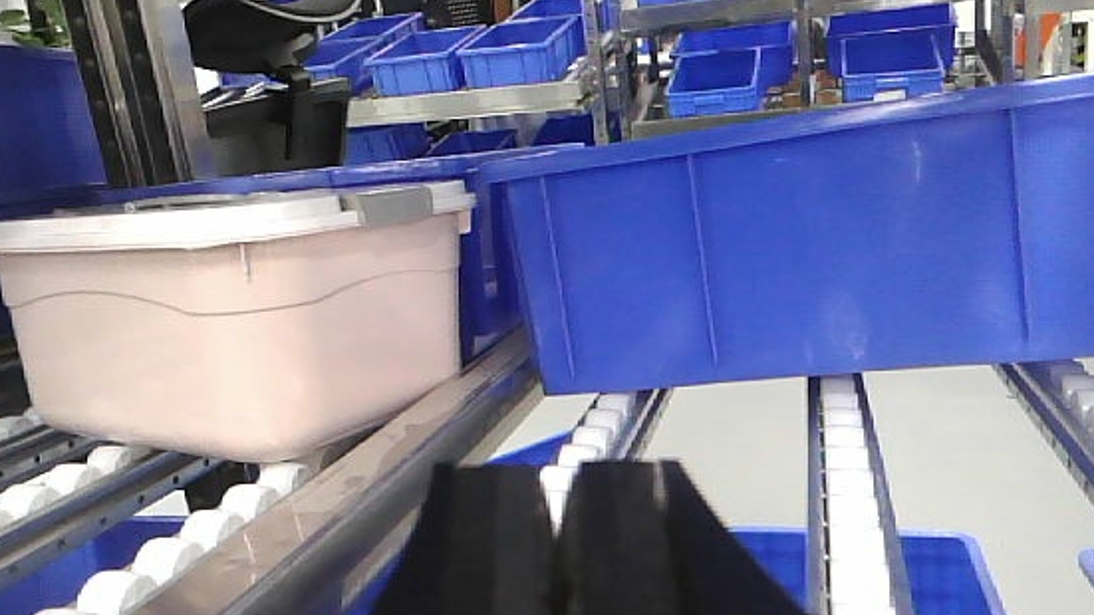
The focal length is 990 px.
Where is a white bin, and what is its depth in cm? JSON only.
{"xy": [253, 328], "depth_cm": 55.6}
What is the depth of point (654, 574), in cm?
9.6
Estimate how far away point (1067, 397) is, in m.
0.603
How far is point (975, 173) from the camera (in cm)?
59.0
